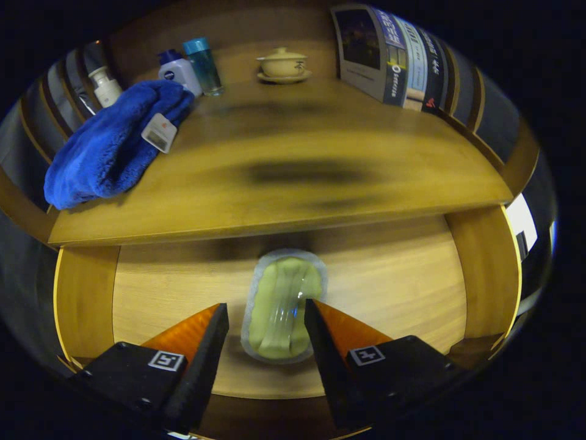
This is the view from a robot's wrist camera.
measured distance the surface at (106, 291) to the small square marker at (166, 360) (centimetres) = 24
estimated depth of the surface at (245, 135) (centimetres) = 16
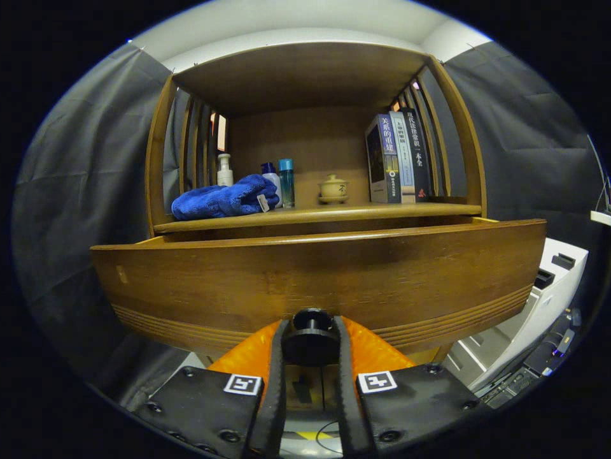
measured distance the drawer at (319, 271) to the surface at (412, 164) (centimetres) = 41
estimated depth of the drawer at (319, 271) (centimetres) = 14
